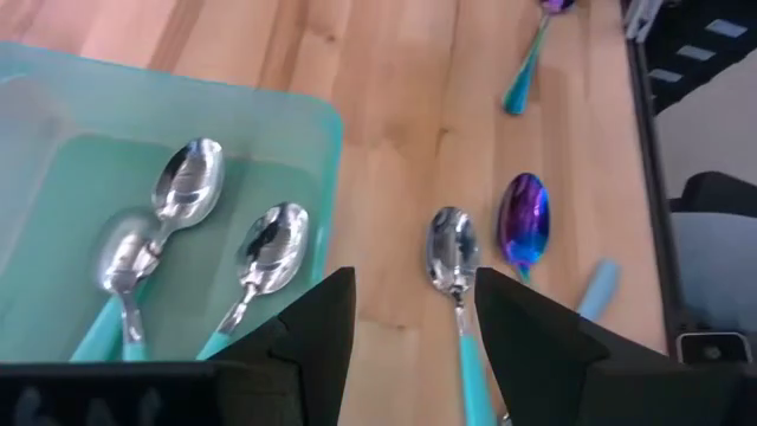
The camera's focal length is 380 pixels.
- Up or down: which image direction moves the gripper away from the teal handle @ column 477, row 401?
= up
- So, is the teal handle @ column 477, row 401 currently right of my fingers? Return a boolean.
= True
- Tell me the move, in the camera's own directions (left/right, up/down, forward/back), that brings the teal handle @ column 477, row 401 to where the teal-handled utensil @ column 453, row 256 is. [inches]
= left: 0.4, up: 3.4 and forward: 0.8
